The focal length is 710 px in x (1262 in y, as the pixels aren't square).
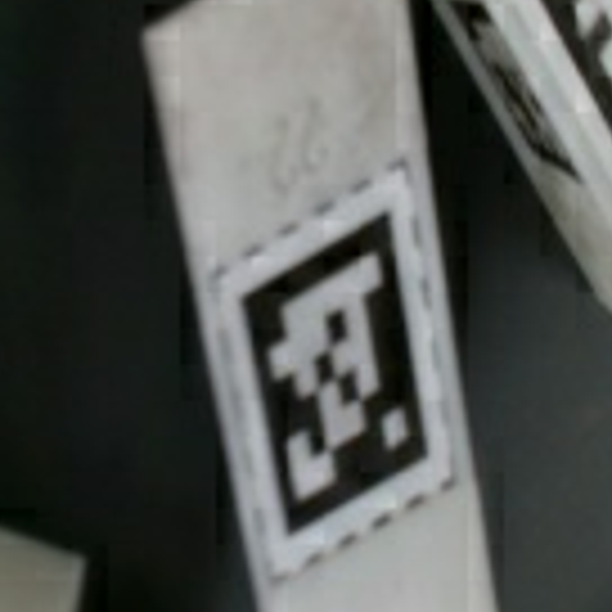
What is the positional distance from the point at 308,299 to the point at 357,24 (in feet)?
0.066

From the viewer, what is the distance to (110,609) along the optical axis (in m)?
0.126

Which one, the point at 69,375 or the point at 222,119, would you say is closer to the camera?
the point at 222,119

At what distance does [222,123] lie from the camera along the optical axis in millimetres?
87

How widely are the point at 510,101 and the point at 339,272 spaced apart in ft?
0.109

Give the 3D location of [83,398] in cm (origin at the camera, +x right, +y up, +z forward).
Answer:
(-3.8, -0.9, 12.1)

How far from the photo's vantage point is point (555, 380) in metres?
0.126

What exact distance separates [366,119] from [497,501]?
5.8cm

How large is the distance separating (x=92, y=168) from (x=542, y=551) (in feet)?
0.287

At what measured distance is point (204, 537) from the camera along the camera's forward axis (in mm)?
125

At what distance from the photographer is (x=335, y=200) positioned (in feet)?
0.294

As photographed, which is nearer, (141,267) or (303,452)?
(303,452)

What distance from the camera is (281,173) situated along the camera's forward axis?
89mm

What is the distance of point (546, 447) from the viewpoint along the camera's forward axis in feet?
0.417

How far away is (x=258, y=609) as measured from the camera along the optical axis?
128mm

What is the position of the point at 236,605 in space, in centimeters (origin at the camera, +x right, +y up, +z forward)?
(-1.3, -3.1, 12.7)

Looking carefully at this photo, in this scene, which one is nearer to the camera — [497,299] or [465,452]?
[465,452]

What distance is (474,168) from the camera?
120 millimetres

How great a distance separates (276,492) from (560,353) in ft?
0.191

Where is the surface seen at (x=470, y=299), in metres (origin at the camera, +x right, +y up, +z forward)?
(0.028, 0.001, 0.123)
